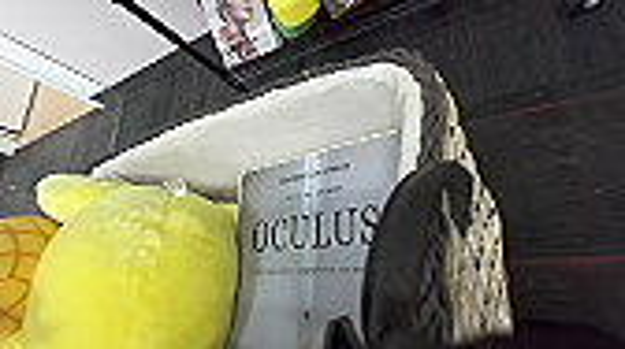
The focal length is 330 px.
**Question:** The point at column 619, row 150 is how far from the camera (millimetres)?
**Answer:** ~614 mm

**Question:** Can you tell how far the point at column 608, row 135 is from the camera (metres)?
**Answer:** ~0.628 m

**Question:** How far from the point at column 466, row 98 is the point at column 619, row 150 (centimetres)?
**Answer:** ~30.5 cm

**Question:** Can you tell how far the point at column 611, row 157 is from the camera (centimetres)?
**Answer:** ~61.6 cm

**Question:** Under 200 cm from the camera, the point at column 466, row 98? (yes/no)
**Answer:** Yes

